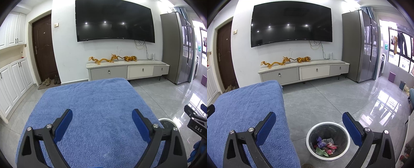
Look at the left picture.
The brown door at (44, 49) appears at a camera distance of 154 centimetres.
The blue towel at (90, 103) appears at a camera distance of 35 centimetres.
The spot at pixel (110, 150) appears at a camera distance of 17 centimetres.
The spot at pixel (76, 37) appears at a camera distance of 112 centimetres.
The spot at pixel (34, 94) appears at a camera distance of 141 centimetres.
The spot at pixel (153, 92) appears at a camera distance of 116 centimetres.
